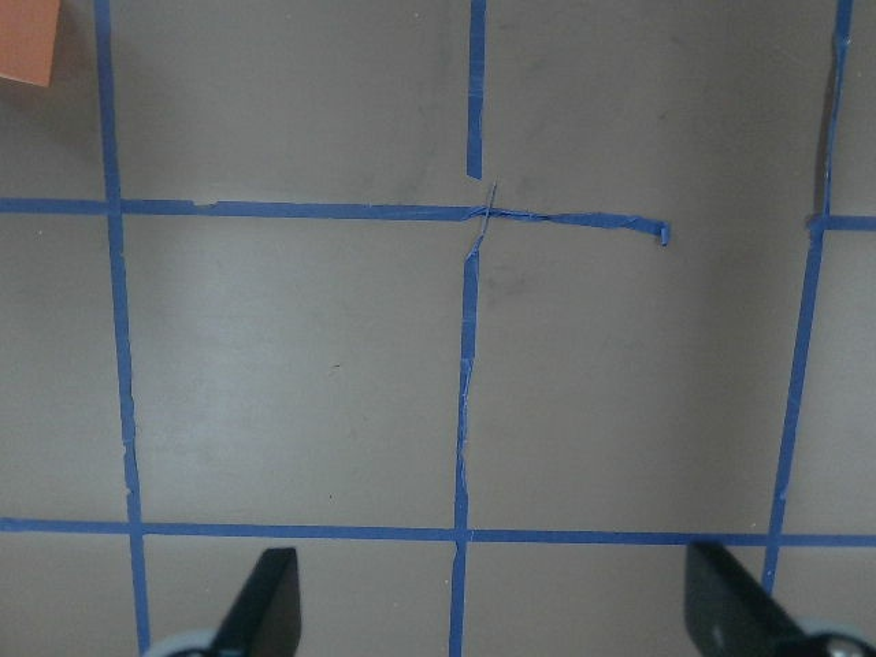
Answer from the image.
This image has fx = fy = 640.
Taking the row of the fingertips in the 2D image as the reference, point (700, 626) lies below it.
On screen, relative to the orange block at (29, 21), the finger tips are lower.
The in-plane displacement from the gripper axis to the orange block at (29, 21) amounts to 26.4 cm to the left and 22.1 cm up.
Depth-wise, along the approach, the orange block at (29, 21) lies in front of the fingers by 24.4 cm.
